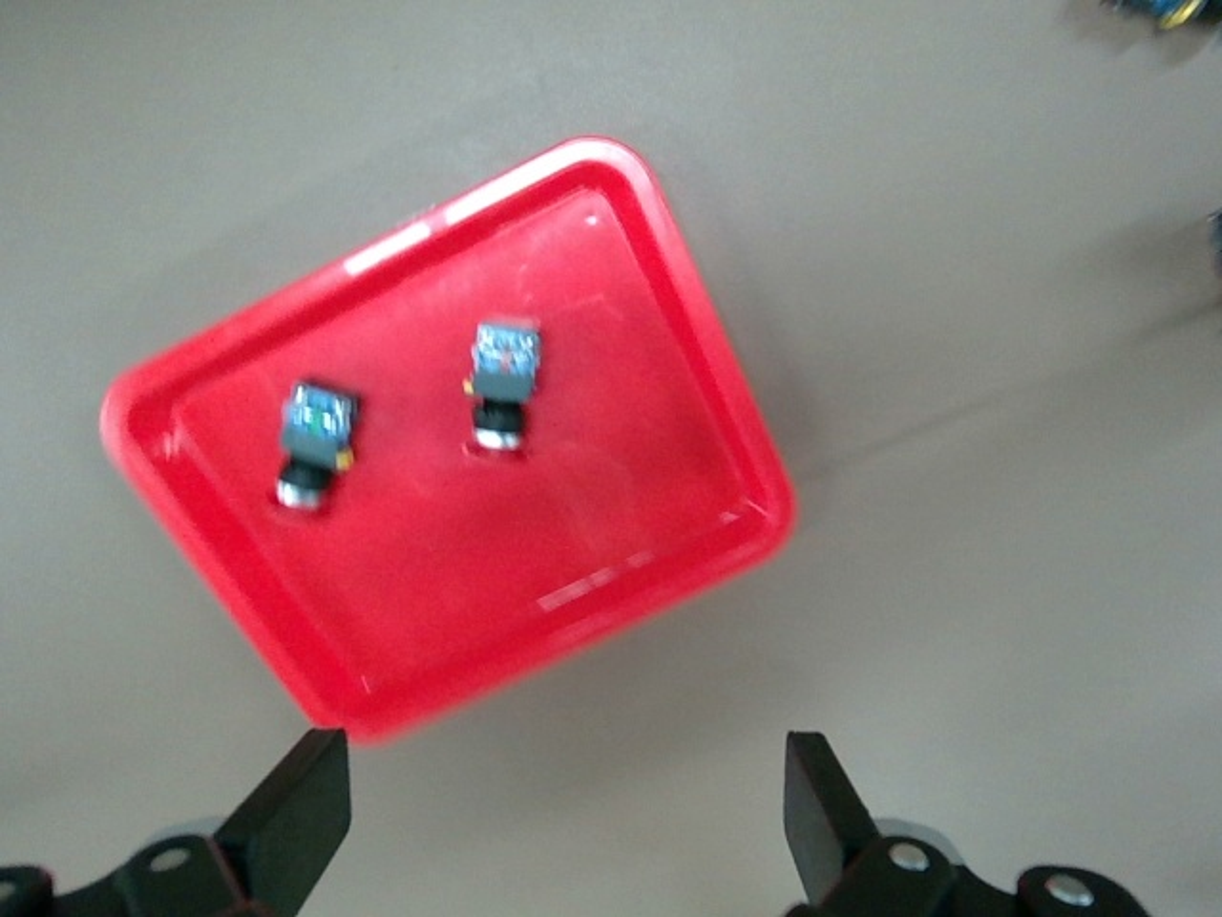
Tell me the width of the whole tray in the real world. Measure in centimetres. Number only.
33.0

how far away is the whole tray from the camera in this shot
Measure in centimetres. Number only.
45.9

